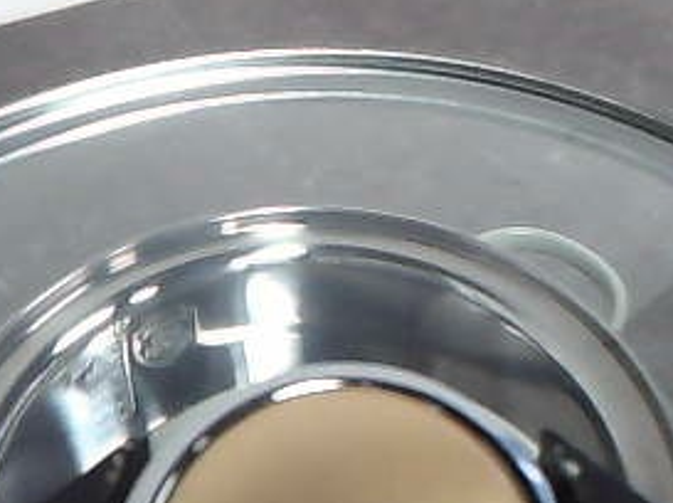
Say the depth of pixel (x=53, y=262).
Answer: 19.0 centimeters.
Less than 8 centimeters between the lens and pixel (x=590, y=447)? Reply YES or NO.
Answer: NO.
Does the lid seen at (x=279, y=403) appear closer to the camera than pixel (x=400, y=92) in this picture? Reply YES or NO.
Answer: YES.
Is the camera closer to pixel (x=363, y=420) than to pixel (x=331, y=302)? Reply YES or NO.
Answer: YES.
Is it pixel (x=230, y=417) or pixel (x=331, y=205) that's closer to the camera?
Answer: Pixel (x=230, y=417).
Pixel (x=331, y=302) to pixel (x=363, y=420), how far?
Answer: 8.3 centimeters.
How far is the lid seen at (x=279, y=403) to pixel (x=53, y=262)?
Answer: 9.3 centimeters.
